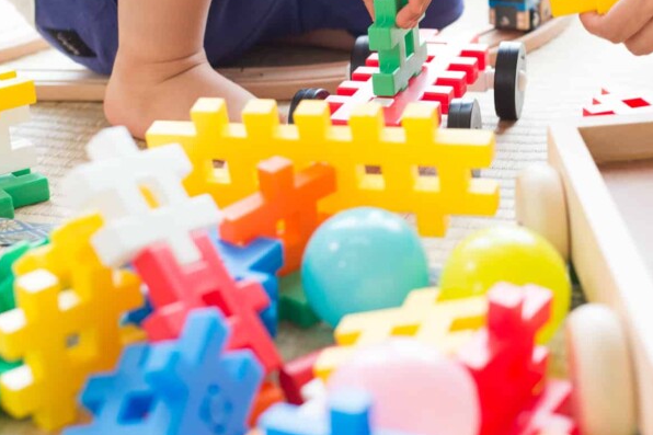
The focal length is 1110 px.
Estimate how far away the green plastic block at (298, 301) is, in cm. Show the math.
Opposite edges: (284, 277), (306, 329)
Actual size ≈ 3.5 cm
Size in the image = √((306 − 284)² + (329 − 277)²) = 56 px
Depth = focal length × actual size ÷ size in the image = 1110 × 3.5 ÷ 56 = 69.4 cm
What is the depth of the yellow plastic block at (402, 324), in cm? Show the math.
Opposite edges: (316, 357), (486, 319)
Actual size ≈ 9.1 cm
Size in the image = √((486 − 316)² + (357 − 319)²) = 174 px
Depth = focal length × actual size ÷ size in the image = 1110 × 9.1 ÷ 174 = 58.1 cm
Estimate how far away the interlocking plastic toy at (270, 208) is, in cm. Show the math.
Opposite edges: (334, 172), (280, 272)
Actual size ≈ 7.3 cm
Size in the image = √((334 − 280)² + (272 − 172)²) = 114 px
Depth = focal length × actual size ÷ size in the image = 1110 × 7.3 ÷ 114 = 71.1 cm
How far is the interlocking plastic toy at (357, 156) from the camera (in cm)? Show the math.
Opposite edges: (146, 145), (494, 156)
Actual size ≈ 23.4 cm
Size in the image = √((494 − 146)² + (156 − 145)²) = 348 px
Depth = focal length × actual size ÷ size in the image = 1110 × 23.4 ÷ 348 = 74.6 cm
